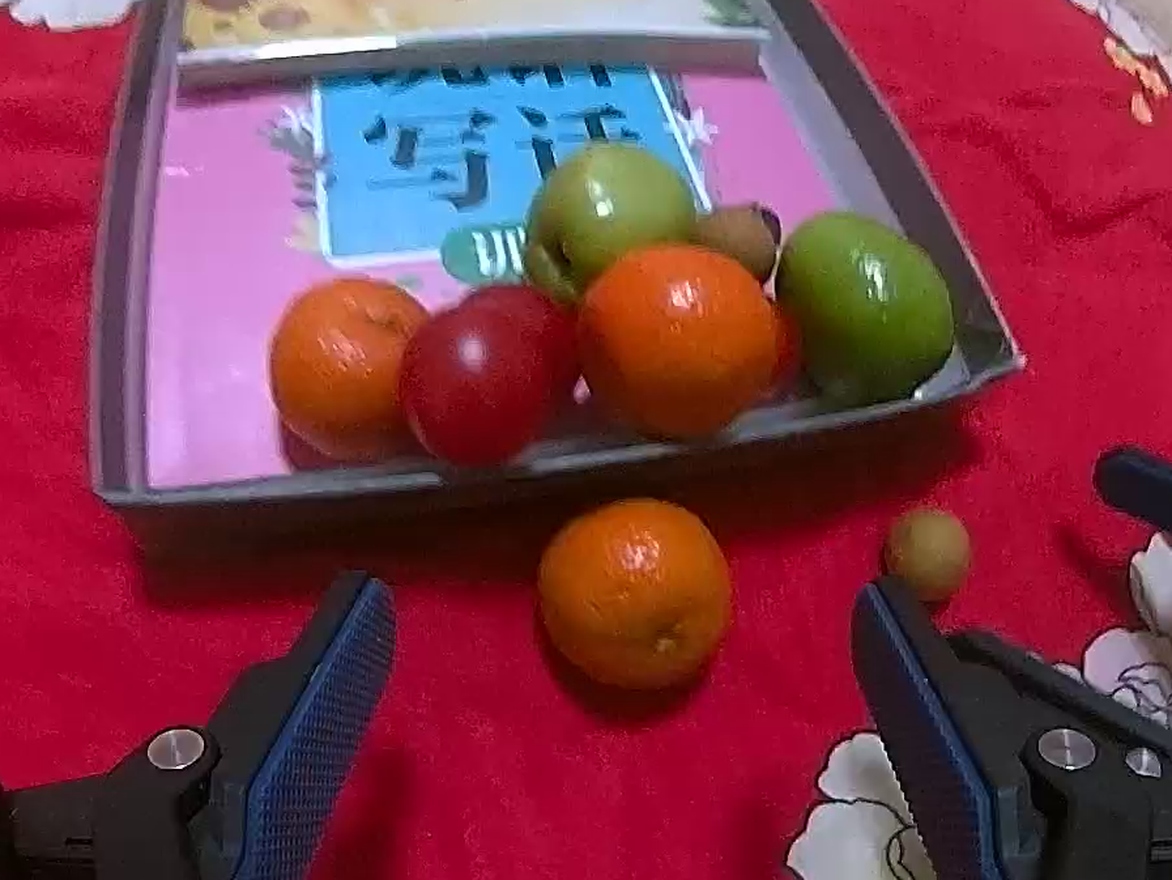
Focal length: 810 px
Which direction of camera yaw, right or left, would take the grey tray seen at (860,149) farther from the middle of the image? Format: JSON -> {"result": "left"}
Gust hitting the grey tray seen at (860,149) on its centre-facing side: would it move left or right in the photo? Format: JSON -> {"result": "right"}
